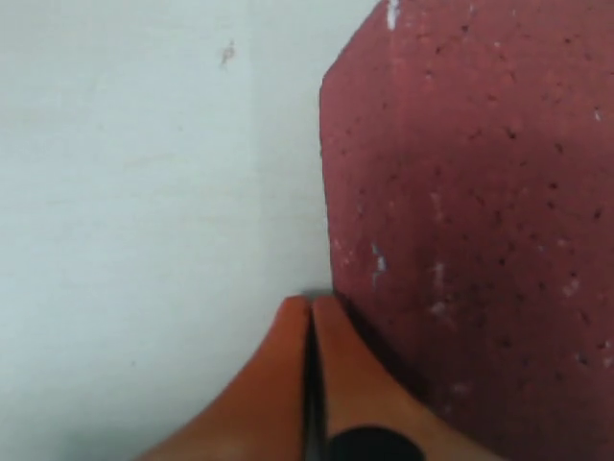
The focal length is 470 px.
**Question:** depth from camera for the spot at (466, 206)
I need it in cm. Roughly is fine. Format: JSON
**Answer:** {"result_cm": 9}

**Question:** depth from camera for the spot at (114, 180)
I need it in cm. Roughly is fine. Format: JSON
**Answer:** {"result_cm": 12}

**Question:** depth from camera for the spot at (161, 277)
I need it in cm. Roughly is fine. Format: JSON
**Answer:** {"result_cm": 12}

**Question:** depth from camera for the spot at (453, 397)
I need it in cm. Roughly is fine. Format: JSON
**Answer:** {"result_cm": 9}

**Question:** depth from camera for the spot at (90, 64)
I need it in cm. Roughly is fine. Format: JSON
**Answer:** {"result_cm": 12}

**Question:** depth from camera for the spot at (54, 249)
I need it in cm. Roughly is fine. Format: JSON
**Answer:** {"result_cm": 12}

